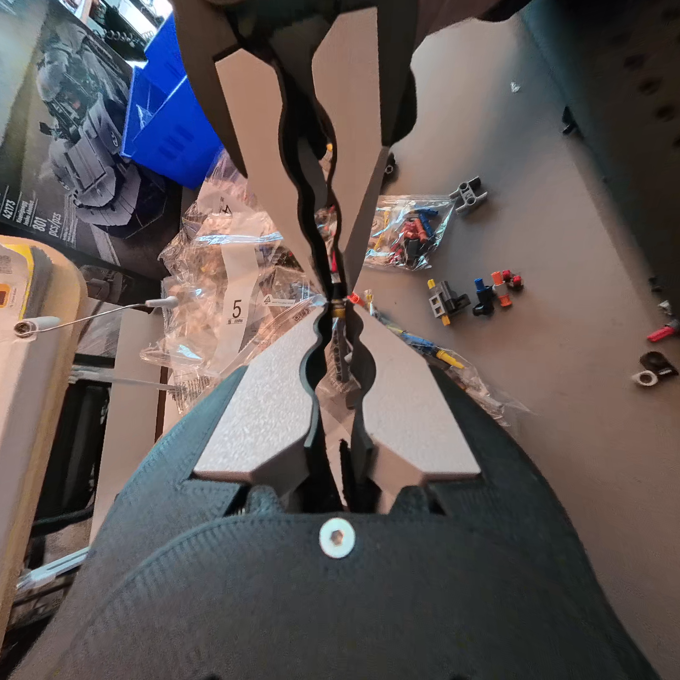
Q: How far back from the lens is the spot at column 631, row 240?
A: Somewhere near 173 millimetres.
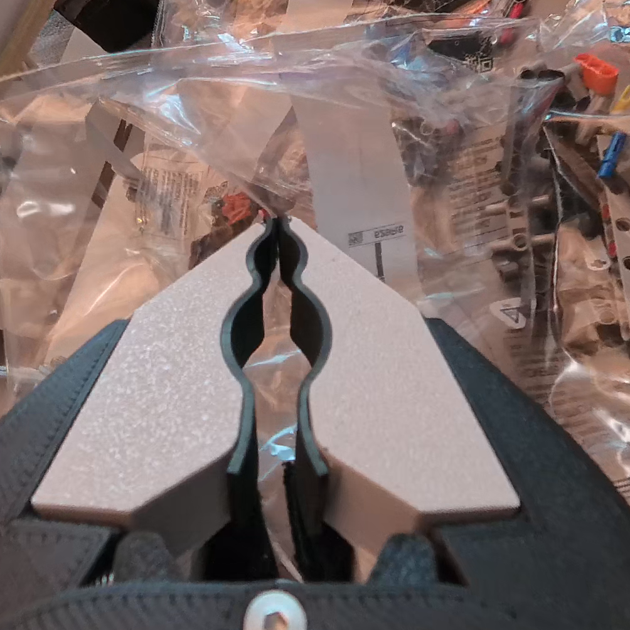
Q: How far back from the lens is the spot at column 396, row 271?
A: Somewhere near 173 millimetres.
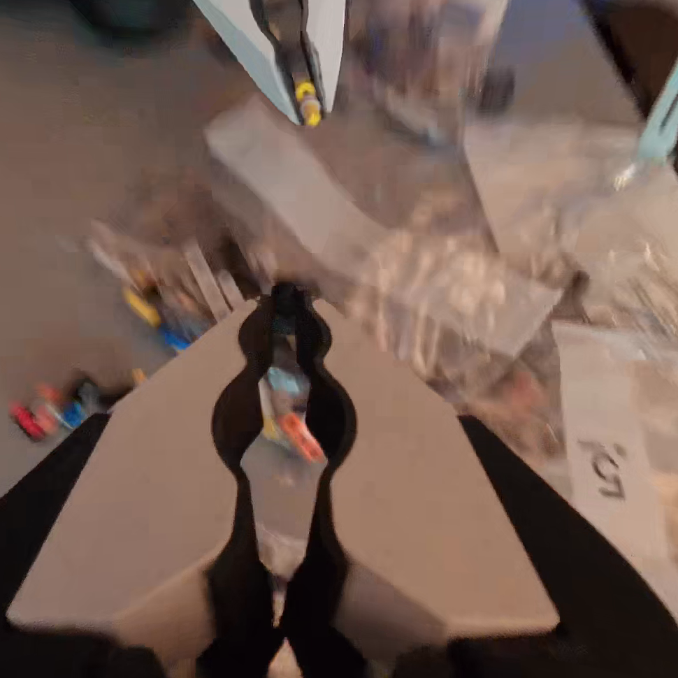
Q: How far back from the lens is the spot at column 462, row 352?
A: Somewhere near 273 millimetres.
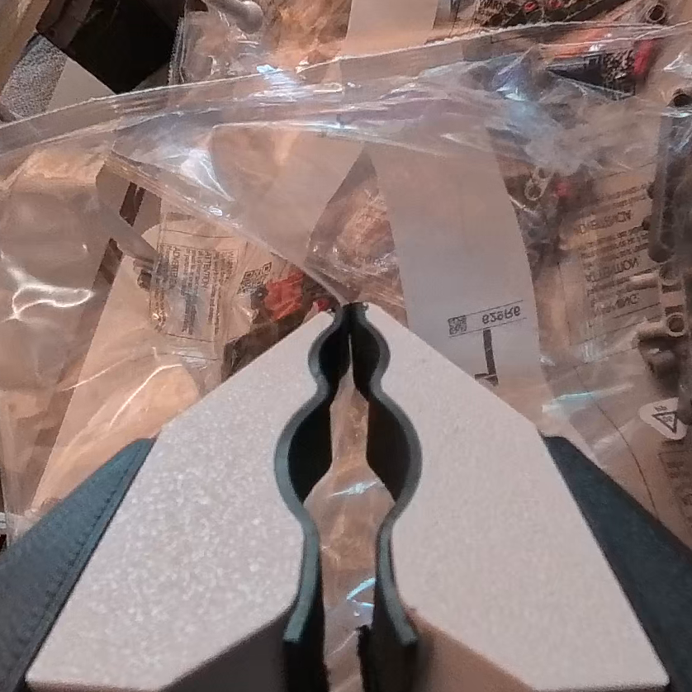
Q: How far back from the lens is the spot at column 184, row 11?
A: Somewhere near 456 millimetres.
